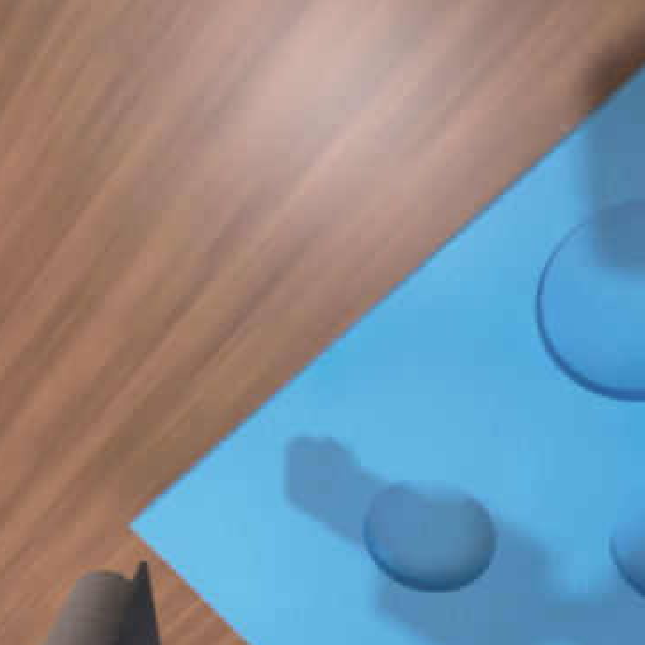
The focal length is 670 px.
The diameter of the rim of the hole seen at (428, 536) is 1.1in.
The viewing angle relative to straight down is 22°.
